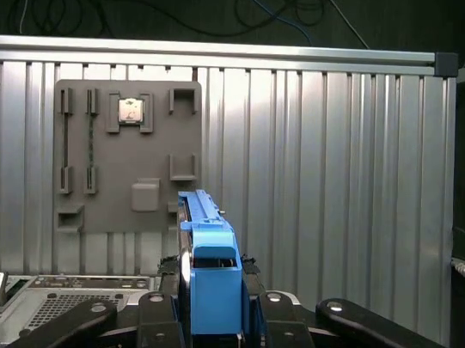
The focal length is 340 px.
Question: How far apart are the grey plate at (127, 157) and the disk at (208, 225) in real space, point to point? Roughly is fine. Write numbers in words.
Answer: Fourteen inches

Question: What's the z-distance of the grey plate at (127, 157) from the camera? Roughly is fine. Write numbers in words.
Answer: Nineteen inches

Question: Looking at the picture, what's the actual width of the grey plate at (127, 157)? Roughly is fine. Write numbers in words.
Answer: Eight inches

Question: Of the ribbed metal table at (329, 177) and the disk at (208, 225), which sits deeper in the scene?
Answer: The ribbed metal table

